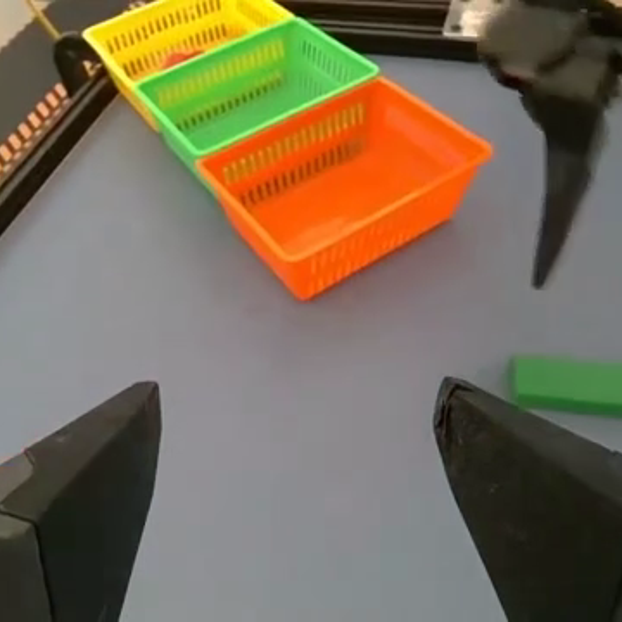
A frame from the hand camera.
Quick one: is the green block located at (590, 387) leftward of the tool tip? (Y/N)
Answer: N
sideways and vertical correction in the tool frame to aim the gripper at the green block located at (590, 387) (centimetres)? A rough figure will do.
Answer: 16 centimetres to the right / 8 centimetres down.
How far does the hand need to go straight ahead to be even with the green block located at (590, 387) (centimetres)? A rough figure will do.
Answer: Approx. 16 centimetres.
